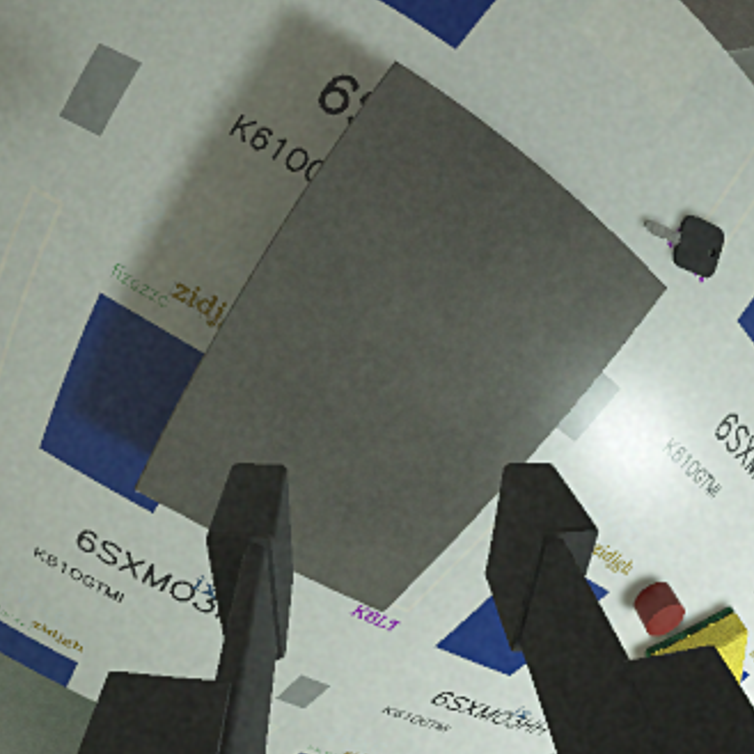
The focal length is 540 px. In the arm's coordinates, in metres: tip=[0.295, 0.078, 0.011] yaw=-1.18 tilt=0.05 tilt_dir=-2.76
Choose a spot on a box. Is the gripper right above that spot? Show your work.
Box: at (402, 342)
Spot straight below the gripper: (368, 353)
Gap right in the image ≈ 0.011 m
Gap up in the image ≈ 0.004 m
Image right, in the arm's axes = (cos(yaw), sin(yaw)) = (cos(-1.18), sin(-1.18)) = (0.381, -0.925)
Image up, in the arm's axes = (-sin(yaw), cos(yaw)) = (0.925, 0.381)
Move = gap right × image right + gap up × image up = 0.011 × (0.381, -0.925) + 0.004 × (0.925, 0.381) = (0.008, -0.009) m
New position = tip + move = (0.295, 0.078) + (0.008, -0.009) = (0.303, 0.069) m
Distance to move = √(0.008² + (-0.009)²) = 0.012 m
Lined up (within 0.02 m)? 0.012 < 0.02, so yes
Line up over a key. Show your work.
Key: at (693, 244)
Spot straight below the gripper: (368, 353)
Gap right in the image ≈ 0.145 m
Gap up in the image ≈ 0.046 m
Image right, in the arm's axes = (cos(yaw), sin(yaw)) = (cos(-1.18), sin(-1.18)) = (0.381, -0.925)
Image up, in the arm's axes = (-sin(yaw), cos(yaw)) = (0.925, 0.381)
Move = gap right × image right + gap up × image up = 0.145 × (0.381, -0.925) + 0.046 × (0.925, 0.381) = (0.098, -0.117) m
New position = tip + move = (0.295, 0.078) + (0.098, -0.117) = (0.393, -0.039) m
Distance to move = √(0.098² + (-0.117)²) = 0.153 m
Already lined up (within 0.02 m)? 0.153 ≥ 0.02, so no
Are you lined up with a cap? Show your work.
Cap: at (658, 608)
Spot straight below the gripper: (368, 353)
Gap right in the image ≈ 0.179 m
Gap up in the image ≈ -0.155 m
Image right, in the arm's axes = (cos(yaw), sin(yaw)) = (cos(-1.18), sin(-1.18)) = (0.381, -0.925)
Image up, in the arm's axes = (-sin(yaw), cos(yaw)) = (0.925, 0.381)
Move = gap right × image right + gap up × image up = 0.179 × (0.381, -0.925) + (-0.155) × (0.925, 0.381) = (-0.075, -0.225) m
New position = tip + move = (0.295, 0.078) + (-0.075, -0.225) = (0.220, -0.147) m
Distance to move = √((-0.075)² + (-0.225)²) = 0.237 m
Lined up (within 0.02 m)? 0.237 ≥ 0.02, so no
